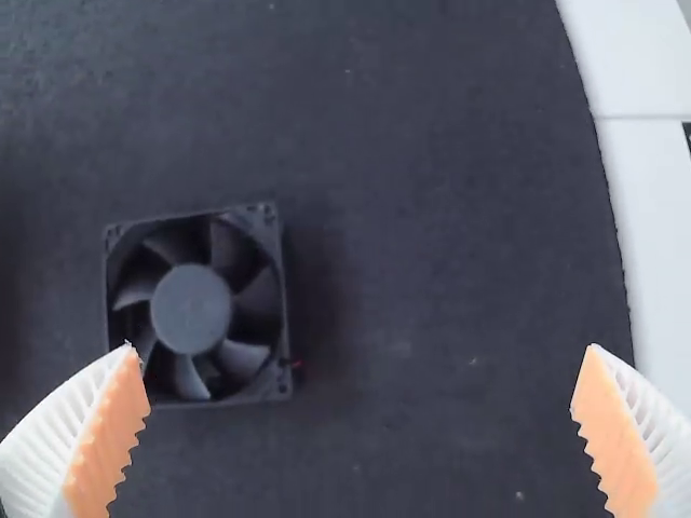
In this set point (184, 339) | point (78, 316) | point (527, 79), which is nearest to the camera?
point (184, 339)

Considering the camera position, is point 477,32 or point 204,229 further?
point 477,32

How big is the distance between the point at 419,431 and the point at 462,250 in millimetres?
99

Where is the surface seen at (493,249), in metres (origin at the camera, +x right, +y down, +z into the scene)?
(0.077, -0.012, 0.318)

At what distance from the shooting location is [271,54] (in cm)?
33.5

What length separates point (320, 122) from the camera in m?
0.329

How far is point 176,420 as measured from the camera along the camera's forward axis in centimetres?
30.0

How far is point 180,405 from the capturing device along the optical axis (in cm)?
27.0

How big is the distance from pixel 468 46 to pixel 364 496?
27.0cm

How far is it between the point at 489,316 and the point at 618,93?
0.177m

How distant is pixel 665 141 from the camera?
33.4 cm

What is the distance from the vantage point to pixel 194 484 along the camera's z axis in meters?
0.294

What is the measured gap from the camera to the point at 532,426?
0.303 m

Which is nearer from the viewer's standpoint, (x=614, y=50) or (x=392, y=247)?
(x=392, y=247)

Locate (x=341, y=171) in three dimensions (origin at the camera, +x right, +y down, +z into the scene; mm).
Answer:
(-6, -55, 324)

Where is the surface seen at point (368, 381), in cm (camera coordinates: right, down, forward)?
(0.8, 5.7, 30.6)

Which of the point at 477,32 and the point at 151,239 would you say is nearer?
the point at 151,239

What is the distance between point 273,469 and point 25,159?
24.7cm

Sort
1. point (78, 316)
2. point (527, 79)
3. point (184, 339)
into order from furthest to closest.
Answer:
point (527, 79) > point (78, 316) > point (184, 339)

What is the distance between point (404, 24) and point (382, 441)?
247 millimetres

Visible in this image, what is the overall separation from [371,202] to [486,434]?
0.140 meters

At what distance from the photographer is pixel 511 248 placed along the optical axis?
0.319 m

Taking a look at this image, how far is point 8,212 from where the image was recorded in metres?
0.317
